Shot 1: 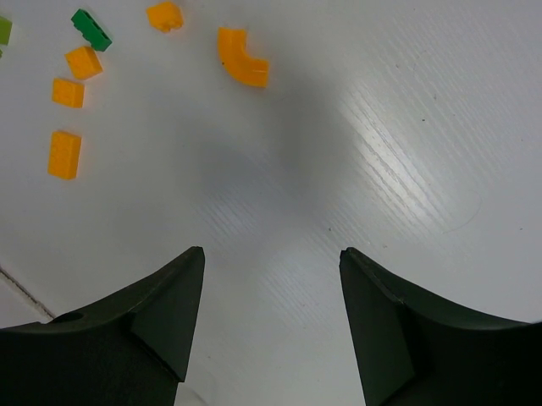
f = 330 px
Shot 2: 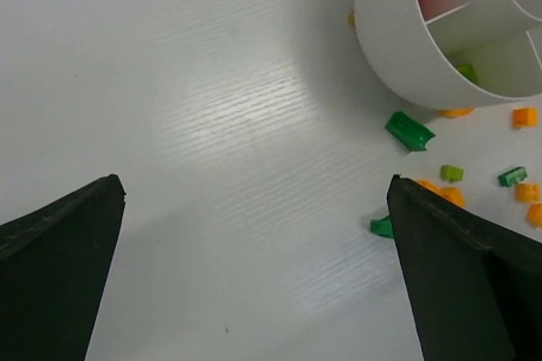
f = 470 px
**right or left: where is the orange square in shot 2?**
right

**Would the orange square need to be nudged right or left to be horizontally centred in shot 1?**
right

